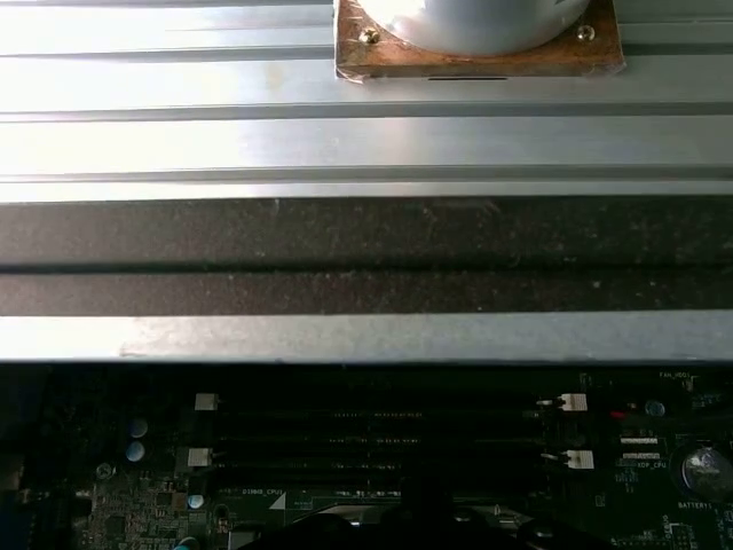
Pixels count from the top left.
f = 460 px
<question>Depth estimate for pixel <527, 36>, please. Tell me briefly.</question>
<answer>Estimated at 24.1 centimeters.</answer>
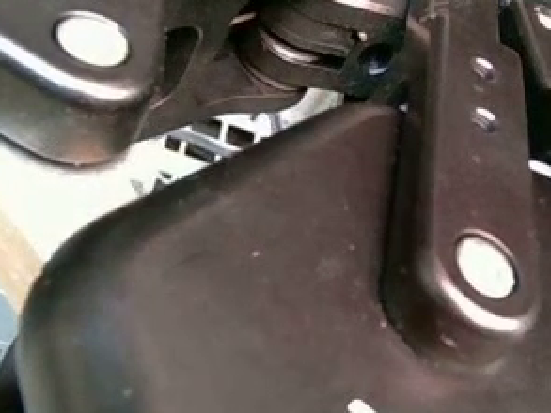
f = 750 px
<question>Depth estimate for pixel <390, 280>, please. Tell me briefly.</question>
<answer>Estimated at 6.3 centimeters.</answer>
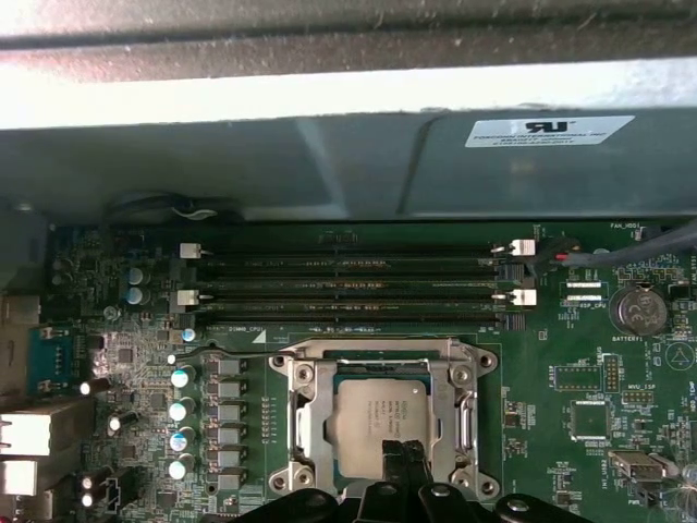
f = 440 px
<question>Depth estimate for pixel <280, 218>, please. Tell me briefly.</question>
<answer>Estimated at 20.1 centimeters.</answer>
